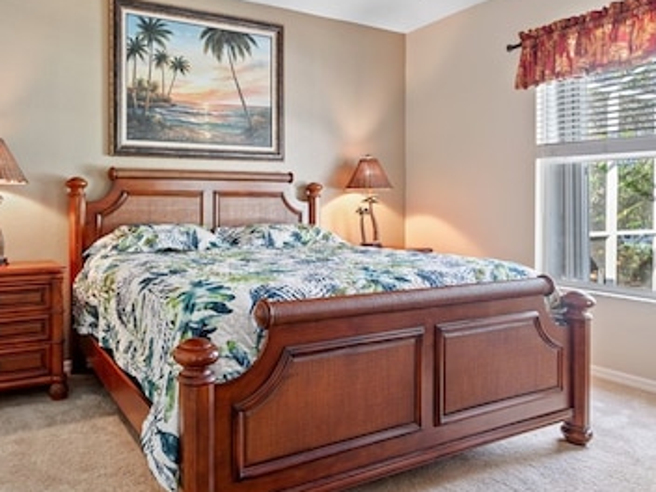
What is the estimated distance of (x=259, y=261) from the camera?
8.96 ft

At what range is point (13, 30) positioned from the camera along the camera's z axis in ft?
9.85

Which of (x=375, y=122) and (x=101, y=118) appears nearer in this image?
(x=101, y=118)

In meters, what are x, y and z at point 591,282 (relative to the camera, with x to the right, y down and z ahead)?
(1.77, 0.22, 4.02)

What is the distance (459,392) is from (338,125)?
2899 mm

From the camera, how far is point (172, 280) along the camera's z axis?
2.11m

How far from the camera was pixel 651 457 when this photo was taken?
2.67 metres

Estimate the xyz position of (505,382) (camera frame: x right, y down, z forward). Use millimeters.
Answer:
(731, 571, 2465)

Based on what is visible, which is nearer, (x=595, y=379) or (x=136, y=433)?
(x=136, y=433)

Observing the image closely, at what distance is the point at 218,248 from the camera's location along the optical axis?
340 cm

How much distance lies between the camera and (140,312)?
2.11 metres

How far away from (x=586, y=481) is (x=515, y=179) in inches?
93.2

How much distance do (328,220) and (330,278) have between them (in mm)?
2501

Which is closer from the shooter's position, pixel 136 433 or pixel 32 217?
pixel 136 433

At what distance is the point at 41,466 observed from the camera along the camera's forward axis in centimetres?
214

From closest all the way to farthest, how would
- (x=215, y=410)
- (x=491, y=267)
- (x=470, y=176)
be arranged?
(x=215, y=410), (x=491, y=267), (x=470, y=176)

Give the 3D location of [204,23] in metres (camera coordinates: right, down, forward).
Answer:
(-0.96, -1.72, 3.74)

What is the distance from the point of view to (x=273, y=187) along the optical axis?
418cm

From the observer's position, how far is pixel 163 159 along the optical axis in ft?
12.1

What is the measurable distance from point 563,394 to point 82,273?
2.71 metres

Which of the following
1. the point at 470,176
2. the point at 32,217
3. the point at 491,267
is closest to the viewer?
the point at 491,267

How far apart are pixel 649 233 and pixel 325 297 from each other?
270 centimetres

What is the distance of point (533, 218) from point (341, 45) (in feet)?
7.03
